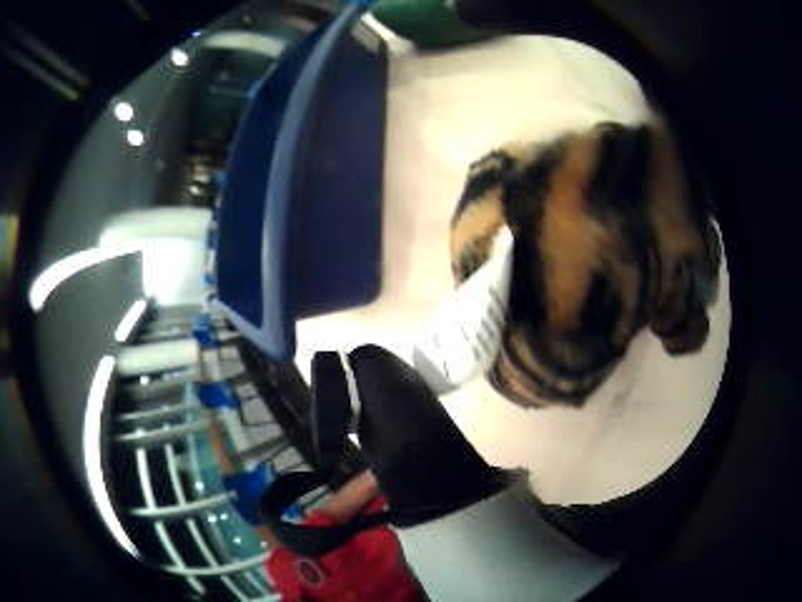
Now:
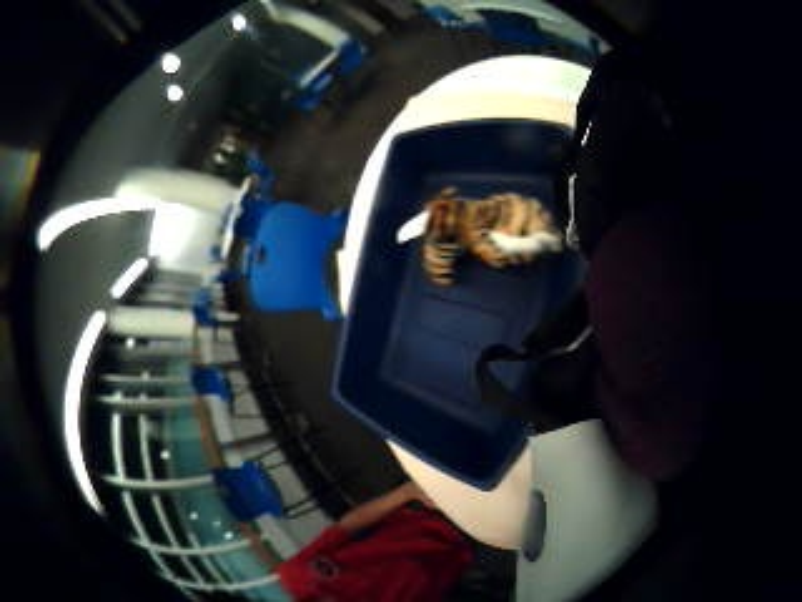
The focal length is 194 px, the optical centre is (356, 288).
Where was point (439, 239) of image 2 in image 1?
moved
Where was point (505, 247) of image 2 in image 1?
moved
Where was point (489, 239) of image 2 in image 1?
moved
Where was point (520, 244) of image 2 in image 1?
moved
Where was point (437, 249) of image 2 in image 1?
moved
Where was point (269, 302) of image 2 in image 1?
hidden
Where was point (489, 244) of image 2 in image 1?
moved
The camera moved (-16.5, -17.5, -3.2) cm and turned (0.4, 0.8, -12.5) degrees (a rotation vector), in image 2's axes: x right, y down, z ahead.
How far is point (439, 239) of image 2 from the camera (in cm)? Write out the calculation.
Match in image 1: it moved, so can't triangulate
Depth ≈ 21.1 cm
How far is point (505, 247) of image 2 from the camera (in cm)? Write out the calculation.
Match in image 1: it moved, so can't triangulate
Depth ≈ 15.9 cm
